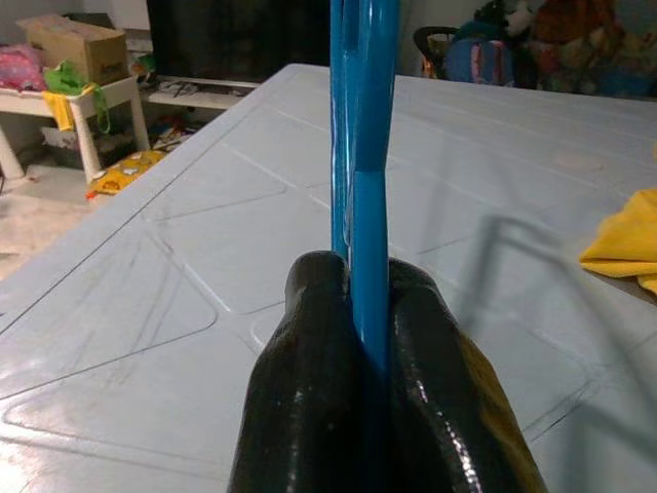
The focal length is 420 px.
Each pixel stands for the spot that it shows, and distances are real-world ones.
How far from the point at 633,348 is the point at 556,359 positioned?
4.4cm

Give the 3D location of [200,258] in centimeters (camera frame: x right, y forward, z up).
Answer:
(-7.3, 23.2, -0.8)

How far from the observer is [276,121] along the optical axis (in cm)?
45.4

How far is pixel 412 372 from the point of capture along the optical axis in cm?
6.0

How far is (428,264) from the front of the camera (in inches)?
9.65

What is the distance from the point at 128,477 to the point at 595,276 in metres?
0.256

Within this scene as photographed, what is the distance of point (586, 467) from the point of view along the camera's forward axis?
0.146m

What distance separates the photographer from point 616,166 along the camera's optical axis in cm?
42.2

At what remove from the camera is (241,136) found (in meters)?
0.405

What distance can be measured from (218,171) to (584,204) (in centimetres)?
29.4

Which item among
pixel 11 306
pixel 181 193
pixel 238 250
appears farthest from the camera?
pixel 181 193

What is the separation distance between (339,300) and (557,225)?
0.281 meters

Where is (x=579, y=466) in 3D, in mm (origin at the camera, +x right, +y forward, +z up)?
(87, 146, -78)

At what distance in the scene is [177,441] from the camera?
14.2 centimetres

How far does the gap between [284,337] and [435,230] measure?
0.228 metres

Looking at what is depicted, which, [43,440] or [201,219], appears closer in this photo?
[43,440]

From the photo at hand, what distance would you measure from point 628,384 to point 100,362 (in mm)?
222

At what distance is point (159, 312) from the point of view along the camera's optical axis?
0.193 meters

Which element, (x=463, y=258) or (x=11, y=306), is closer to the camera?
(x=11, y=306)

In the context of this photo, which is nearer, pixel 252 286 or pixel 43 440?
pixel 43 440

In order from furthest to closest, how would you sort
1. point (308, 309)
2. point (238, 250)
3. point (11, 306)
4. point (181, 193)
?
point (181, 193)
point (238, 250)
point (11, 306)
point (308, 309)

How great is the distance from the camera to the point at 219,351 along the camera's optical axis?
0.177 m

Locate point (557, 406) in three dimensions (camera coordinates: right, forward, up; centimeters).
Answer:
(9.1, 16.8, -6.5)
